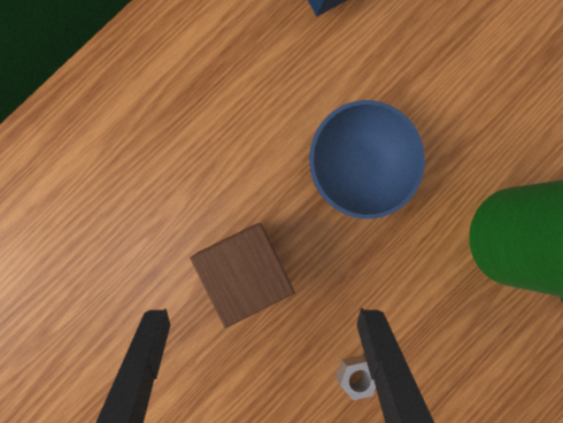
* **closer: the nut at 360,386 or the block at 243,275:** the block
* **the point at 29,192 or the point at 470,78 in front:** the point at 29,192
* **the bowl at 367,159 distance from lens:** 0.268 m
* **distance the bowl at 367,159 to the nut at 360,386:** 0.172 m
